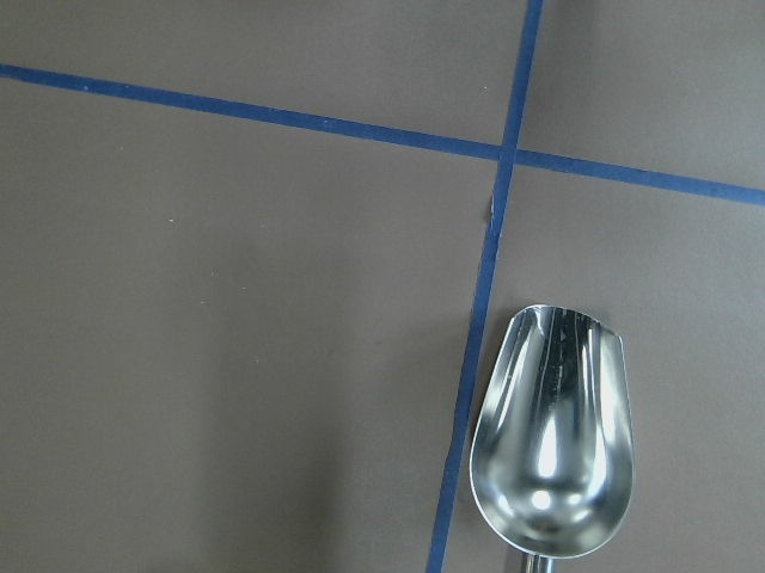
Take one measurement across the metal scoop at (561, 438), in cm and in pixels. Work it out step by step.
True size ≈ 9.9 cm
Edge pixels: (472, 438), (631, 438)
Size in pixels = 631 − 472 = 159 px
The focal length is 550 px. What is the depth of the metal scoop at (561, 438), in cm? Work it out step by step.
Distance from the camera = focal length × true size / size in pixels = 550 × 9.9 / 159 = 34.2 cm
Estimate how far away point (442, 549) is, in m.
0.366
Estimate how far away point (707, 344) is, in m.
0.363
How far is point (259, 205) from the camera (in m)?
0.370
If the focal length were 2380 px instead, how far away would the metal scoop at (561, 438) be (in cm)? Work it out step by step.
Distance from the camera = focal length × true size / size in pixels = 2380 × 9.9 / 159 = 148.2 cm
